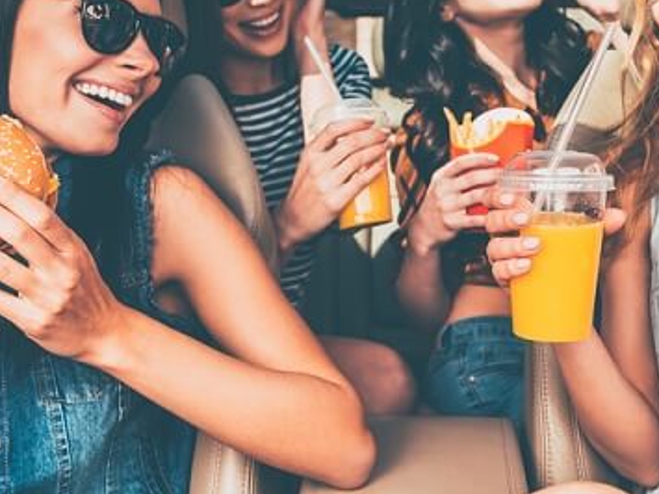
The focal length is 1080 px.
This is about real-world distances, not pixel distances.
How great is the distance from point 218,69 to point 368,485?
1.03 meters

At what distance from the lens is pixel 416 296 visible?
219 cm

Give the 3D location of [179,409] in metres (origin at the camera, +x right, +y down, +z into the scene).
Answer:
(-0.18, 0.20, 1.36)

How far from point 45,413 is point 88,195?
294mm

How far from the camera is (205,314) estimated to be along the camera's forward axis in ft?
4.90

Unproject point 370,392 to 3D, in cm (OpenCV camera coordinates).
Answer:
(8, 29, 216)

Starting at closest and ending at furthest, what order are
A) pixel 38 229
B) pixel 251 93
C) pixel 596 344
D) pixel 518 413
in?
pixel 38 229
pixel 596 344
pixel 518 413
pixel 251 93

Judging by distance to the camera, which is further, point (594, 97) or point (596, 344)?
point (594, 97)

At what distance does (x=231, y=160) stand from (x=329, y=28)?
3.72 ft

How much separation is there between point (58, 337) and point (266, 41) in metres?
1.14

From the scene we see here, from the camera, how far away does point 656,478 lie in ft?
4.91

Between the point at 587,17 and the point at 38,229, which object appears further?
the point at 587,17

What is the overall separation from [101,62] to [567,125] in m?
0.61

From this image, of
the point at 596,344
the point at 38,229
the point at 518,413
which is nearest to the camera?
the point at 38,229

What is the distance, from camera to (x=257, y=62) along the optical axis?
2.32 m

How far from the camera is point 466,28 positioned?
7.94 feet

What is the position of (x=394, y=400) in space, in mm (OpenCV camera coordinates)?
(131, 306, 2168)

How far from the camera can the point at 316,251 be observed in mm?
2498

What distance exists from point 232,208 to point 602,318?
0.58 m

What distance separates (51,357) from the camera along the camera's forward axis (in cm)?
141

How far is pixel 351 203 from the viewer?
197 cm

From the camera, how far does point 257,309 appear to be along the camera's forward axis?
146cm

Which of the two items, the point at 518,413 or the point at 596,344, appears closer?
the point at 596,344
